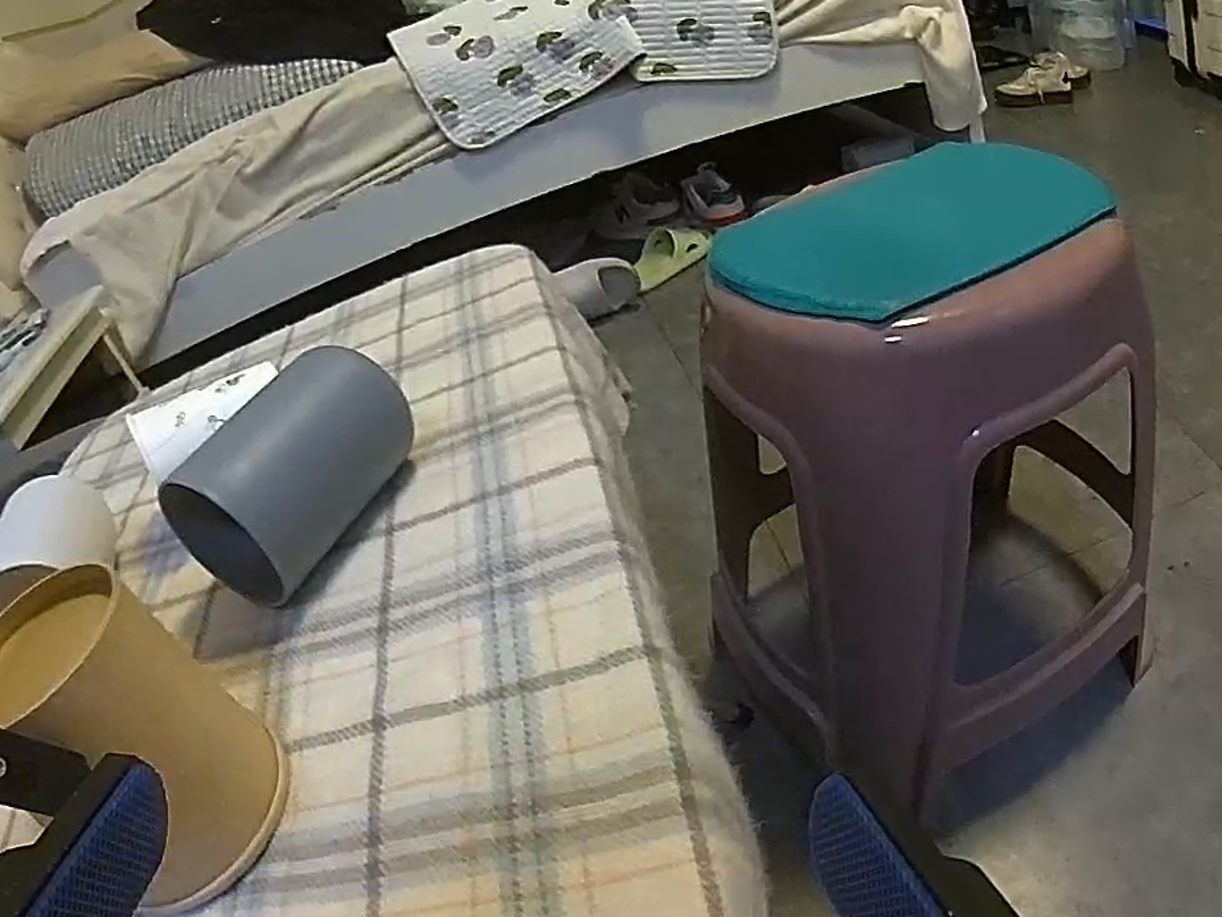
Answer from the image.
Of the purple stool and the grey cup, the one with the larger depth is the purple stool.
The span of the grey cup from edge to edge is 70 millimeters.
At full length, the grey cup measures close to 120 millimeters.
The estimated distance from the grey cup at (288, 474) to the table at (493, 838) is 165 millimeters.
